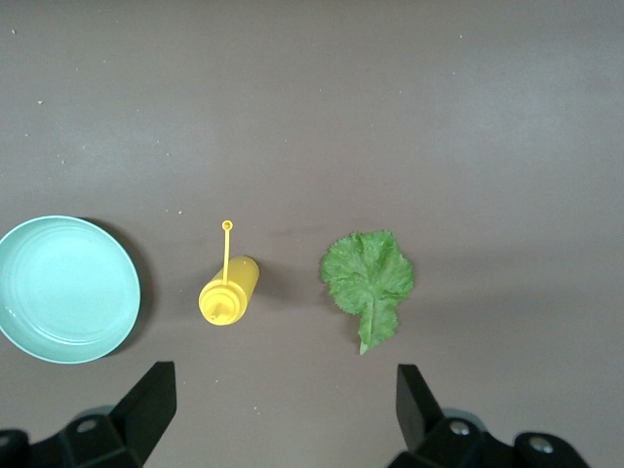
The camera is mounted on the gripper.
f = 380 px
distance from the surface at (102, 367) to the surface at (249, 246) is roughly 27 cm
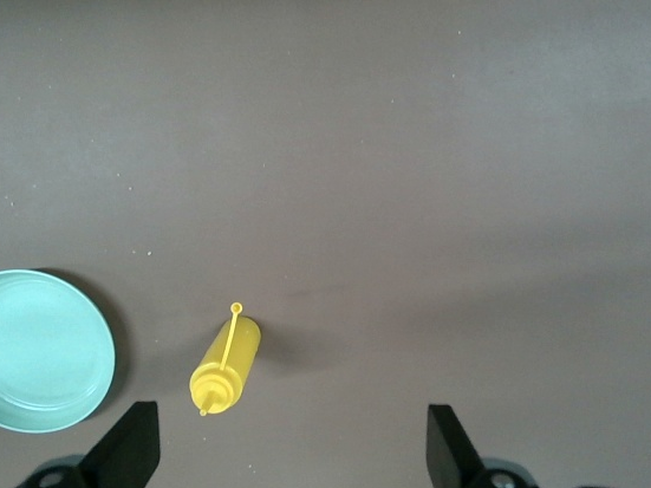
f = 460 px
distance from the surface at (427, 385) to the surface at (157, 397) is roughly 33 cm
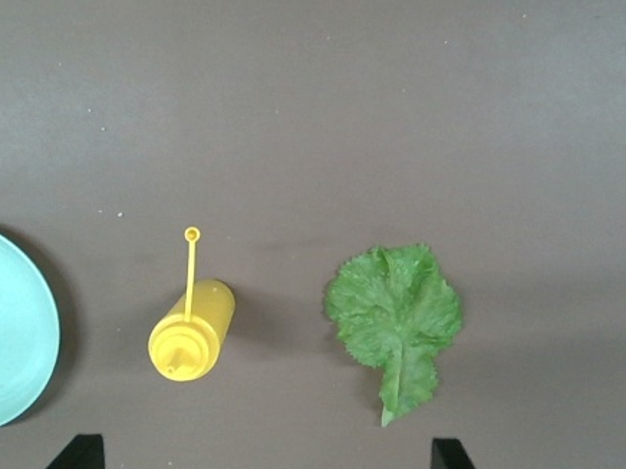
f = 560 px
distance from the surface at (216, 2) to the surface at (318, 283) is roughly 26 cm
